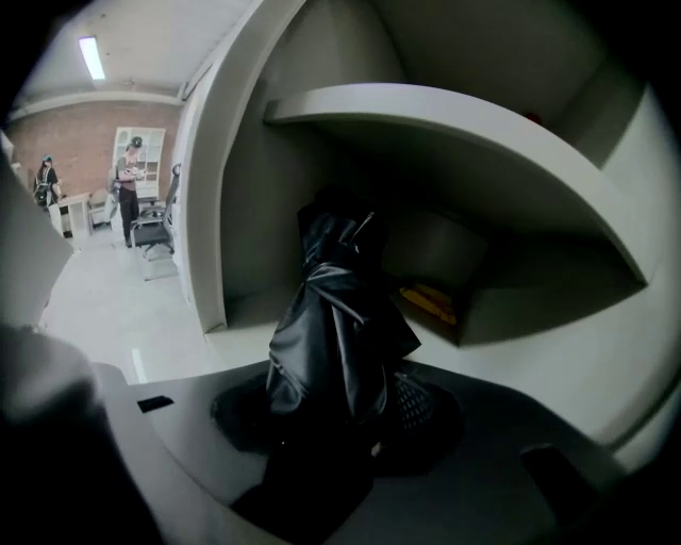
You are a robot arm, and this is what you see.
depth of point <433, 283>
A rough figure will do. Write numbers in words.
Three hundred seventy-three millimetres.
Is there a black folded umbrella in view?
Yes.
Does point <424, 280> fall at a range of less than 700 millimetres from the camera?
Yes.
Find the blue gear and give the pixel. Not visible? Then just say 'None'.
None
